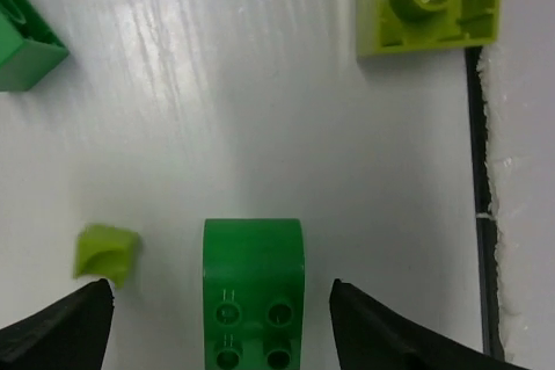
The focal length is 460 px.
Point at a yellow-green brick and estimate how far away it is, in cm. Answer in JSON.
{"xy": [429, 0], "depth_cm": 12.1}
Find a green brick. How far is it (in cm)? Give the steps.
Position in the image: (253, 294)
Edge pixels: (203, 295), (304, 295)
Size in pixels = 304 - 203 = 101 px
Physical size: about 3.1 cm
Depth = focal length * physical size / size in pixels = 460 * 3.1 / 101 = 14.1 cm
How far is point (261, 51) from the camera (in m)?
0.14
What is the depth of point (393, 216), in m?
0.15
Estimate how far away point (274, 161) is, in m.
0.15
